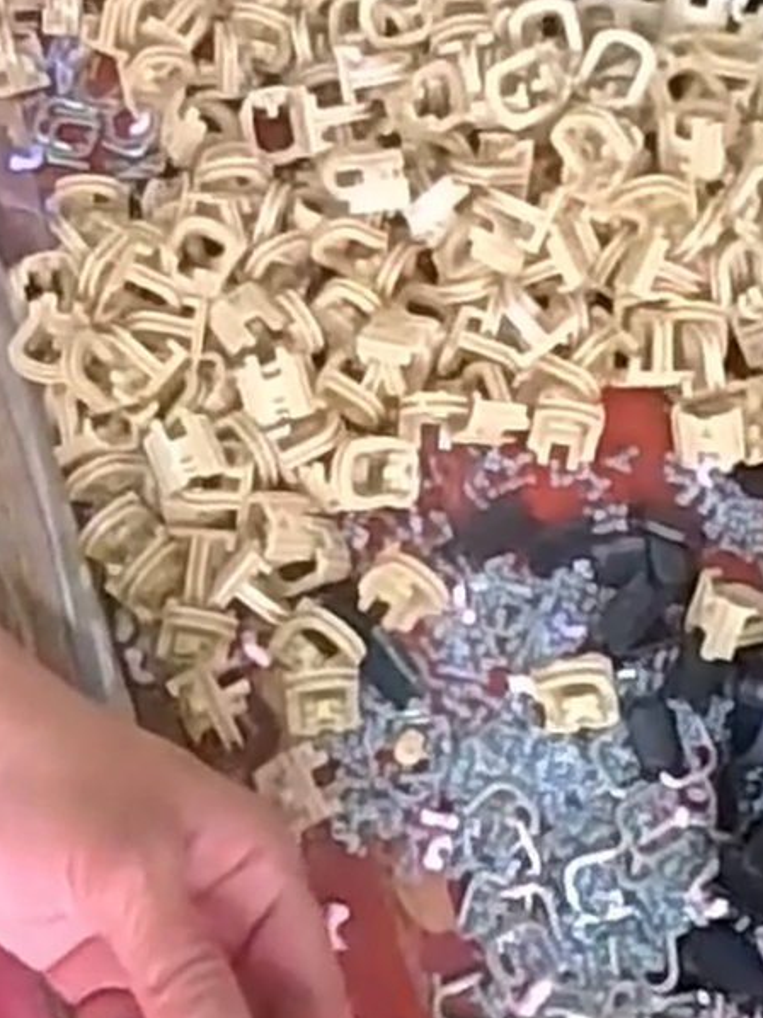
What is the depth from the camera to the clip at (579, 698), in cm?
38.7
